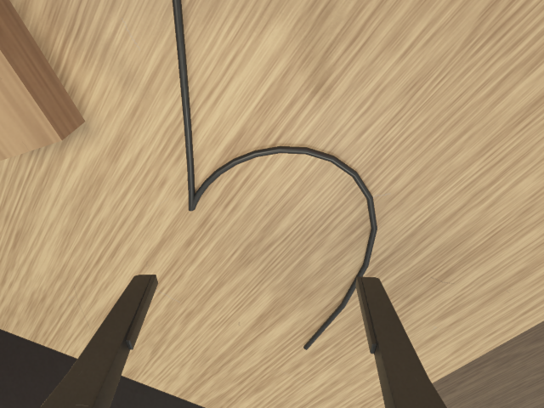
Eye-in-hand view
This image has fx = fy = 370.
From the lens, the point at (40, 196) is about 9.1in away.
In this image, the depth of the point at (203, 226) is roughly 9.5in.
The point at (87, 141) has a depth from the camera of 8.3in.
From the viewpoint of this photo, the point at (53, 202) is 9.2in away.
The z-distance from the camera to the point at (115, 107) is 7.8in.
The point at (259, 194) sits 8.9in from the camera.
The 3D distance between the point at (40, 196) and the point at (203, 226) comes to 4.1in.
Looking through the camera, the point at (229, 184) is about 8.8in away.
